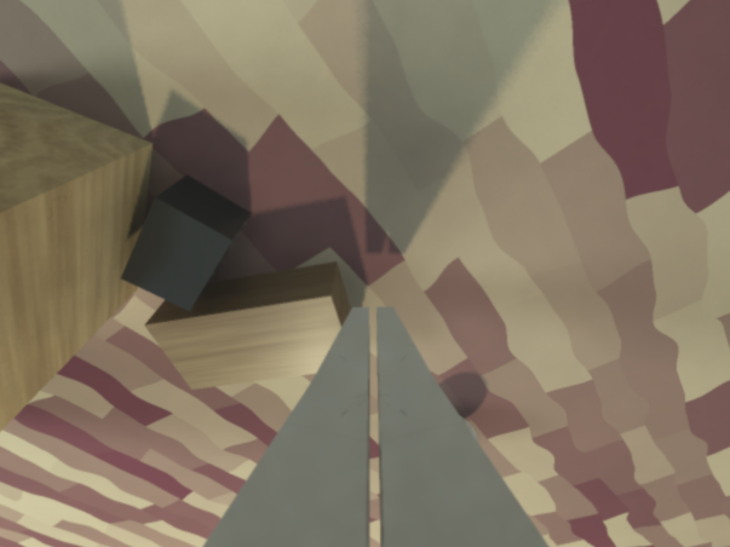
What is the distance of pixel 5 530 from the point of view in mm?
281

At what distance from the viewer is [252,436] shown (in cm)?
20.0

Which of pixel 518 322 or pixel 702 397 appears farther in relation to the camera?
pixel 702 397

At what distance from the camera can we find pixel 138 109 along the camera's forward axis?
0.336ft

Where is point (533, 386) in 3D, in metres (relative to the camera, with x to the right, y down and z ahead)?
(0.083, 0.055, 0.170)

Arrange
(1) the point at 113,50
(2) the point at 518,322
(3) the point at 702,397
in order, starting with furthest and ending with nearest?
(3) the point at 702,397
(2) the point at 518,322
(1) the point at 113,50

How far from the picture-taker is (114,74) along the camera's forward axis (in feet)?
0.32

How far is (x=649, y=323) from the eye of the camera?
0.476ft

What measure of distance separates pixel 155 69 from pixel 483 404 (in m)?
0.19

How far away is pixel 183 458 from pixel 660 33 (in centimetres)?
28.6

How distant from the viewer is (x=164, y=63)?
0.10 meters

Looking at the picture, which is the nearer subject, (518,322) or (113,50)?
(113,50)

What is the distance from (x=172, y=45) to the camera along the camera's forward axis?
0.304ft

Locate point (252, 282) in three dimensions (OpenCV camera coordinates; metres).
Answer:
(-0.042, 0.003, 0.132)

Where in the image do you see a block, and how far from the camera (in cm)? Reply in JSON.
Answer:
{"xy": [254, 327], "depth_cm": 12.3}

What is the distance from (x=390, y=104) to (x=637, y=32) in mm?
68

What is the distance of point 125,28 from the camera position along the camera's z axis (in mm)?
91
